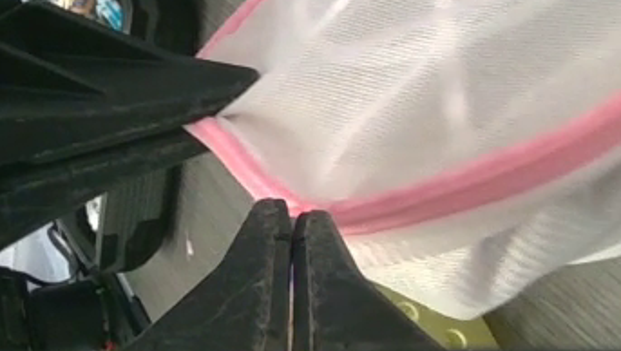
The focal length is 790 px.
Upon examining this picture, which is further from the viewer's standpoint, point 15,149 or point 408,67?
point 15,149

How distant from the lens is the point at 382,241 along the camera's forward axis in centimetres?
15.7

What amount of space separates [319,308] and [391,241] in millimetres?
66

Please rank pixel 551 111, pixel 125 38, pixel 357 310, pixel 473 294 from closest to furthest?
1. pixel 357 310
2. pixel 551 111
3. pixel 473 294
4. pixel 125 38

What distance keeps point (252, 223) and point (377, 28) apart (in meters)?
0.06

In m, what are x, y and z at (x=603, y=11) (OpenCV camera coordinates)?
(0.057, -0.032, 0.151)

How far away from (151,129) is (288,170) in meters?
0.05

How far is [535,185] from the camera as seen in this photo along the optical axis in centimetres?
14.4

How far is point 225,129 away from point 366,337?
114 mm

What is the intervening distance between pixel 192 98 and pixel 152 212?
37.1cm

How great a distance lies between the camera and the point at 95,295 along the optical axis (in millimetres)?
671

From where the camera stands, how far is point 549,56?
149 mm

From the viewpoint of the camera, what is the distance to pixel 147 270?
2.057 ft

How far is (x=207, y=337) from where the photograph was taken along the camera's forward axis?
8.4 cm

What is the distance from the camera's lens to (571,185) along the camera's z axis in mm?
147

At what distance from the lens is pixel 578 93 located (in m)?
0.14

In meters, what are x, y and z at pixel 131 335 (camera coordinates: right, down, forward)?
(-0.146, 0.129, 0.644)

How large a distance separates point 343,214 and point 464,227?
0.02 meters

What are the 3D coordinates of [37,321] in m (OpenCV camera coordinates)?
(-0.223, 0.118, 0.644)

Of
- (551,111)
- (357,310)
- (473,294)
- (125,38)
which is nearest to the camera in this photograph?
(357,310)

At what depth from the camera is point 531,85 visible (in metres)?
0.15

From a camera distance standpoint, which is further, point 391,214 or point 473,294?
point 473,294

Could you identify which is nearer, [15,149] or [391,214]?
[391,214]
